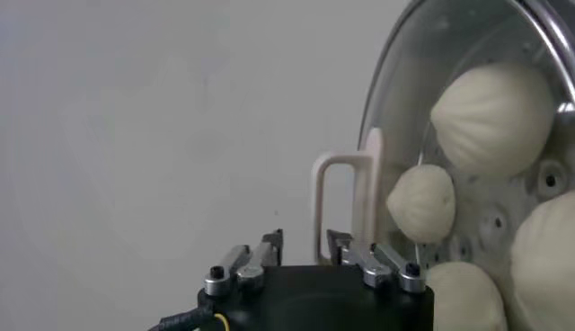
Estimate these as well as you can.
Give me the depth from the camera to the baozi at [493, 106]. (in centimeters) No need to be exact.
The depth is 17 centimeters.
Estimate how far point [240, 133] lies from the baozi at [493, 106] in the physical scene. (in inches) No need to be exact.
Straight line: 16 inches.
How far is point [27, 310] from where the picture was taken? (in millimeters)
564 millimeters.
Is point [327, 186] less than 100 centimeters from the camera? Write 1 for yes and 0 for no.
1
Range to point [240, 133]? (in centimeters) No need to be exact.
Roughly 52 centimeters.
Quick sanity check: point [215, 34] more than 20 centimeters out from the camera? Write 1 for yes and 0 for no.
1
